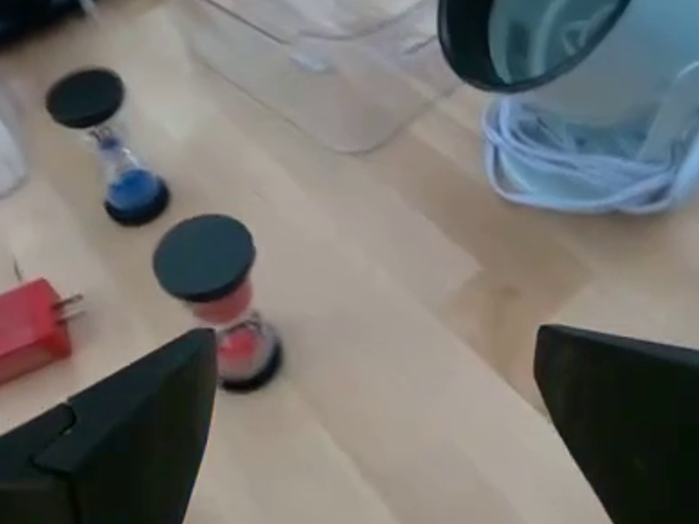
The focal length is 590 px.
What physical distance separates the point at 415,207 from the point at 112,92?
0.204 meters

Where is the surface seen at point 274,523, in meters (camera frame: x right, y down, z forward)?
(-0.037, 0.129, 0.289)

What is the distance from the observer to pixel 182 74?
504 millimetres

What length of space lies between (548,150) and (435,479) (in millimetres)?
215

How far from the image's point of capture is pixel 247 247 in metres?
0.264

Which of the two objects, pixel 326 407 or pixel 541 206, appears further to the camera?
pixel 541 206

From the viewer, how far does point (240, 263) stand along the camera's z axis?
0.258 meters

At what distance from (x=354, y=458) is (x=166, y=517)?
0.771ft

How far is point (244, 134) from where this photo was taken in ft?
1.492

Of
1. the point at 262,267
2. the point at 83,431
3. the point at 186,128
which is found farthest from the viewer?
the point at 186,128

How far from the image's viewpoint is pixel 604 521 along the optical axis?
0.926 feet

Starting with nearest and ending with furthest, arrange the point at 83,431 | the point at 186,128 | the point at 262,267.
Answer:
the point at 83,431 → the point at 262,267 → the point at 186,128

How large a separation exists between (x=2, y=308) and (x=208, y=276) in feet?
0.556

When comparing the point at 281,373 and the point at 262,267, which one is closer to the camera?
the point at 281,373

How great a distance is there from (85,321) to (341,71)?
0.285 metres

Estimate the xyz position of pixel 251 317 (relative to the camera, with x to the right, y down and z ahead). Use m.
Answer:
(-0.053, 0.030, 0.314)

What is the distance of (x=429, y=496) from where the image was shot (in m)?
0.293

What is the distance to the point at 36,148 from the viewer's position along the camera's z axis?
0.459 metres

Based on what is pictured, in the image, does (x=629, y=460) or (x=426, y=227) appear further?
(x=426, y=227)

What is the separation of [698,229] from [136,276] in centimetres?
36.2

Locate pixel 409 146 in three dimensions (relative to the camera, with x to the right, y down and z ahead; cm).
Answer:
(4.4, -8.5, 43.5)

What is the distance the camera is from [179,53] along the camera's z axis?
0.522 meters

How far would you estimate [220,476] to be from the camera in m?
0.304
